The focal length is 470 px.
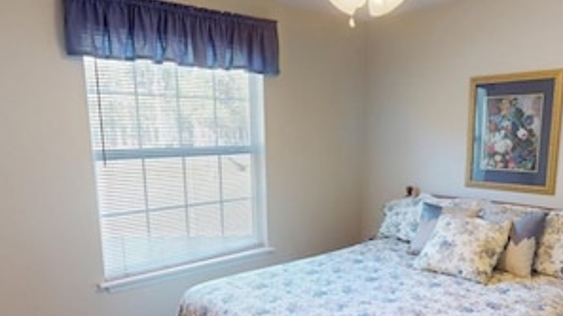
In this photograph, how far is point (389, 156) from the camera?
3692 mm

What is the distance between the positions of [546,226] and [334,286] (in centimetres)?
122

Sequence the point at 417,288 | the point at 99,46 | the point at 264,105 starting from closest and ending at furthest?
the point at 417,288 → the point at 99,46 → the point at 264,105

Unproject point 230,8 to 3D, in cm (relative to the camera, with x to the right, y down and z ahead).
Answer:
(-29, -90, 308)

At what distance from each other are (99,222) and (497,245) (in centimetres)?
218

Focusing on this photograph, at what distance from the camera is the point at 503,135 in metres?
2.94

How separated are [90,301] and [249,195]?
1.19m

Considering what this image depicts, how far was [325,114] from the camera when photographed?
357cm

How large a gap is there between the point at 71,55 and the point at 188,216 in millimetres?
1111

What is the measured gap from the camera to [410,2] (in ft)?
10.7

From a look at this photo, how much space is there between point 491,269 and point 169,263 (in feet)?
6.34

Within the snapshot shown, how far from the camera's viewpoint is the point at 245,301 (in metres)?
2.07

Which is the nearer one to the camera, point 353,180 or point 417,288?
point 417,288

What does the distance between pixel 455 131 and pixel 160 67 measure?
197 centimetres

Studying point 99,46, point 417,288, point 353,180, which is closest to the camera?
point 417,288

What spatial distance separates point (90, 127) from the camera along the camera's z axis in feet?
8.68

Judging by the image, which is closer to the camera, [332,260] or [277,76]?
[332,260]

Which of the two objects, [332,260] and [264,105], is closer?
[332,260]

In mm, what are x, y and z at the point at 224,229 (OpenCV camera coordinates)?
(-370, 505, 3204)

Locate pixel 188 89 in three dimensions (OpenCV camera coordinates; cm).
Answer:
(-54, -39, 300)

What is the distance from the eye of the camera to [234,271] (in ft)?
10.5

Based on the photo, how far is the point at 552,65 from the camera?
8.89 ft

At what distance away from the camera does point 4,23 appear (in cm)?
241
